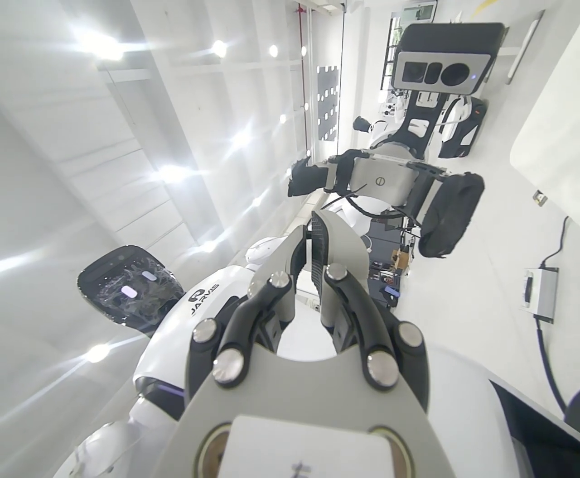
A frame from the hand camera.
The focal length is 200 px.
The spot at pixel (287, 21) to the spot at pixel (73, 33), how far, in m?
distance from the spot at pixel (287, 21) to the spot at pixel (73, 33) is roughly 5.034 meters
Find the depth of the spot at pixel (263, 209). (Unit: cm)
The z-distance from the camera to the spot at pixel (263, 209) is 650.6 centimeters.
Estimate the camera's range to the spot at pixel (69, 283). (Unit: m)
The camera sees the spot at pixel (69, 283) at a depth of 3.110 meters.
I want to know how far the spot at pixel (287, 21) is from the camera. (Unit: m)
In camera coordinates, the spot at pixel (287, 21) has a depth of 5.722 meters.
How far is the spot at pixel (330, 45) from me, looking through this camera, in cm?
The range from the camera to the spot at pixel (330, 45) is 627.6 centimeters.
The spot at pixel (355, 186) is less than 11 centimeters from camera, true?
no
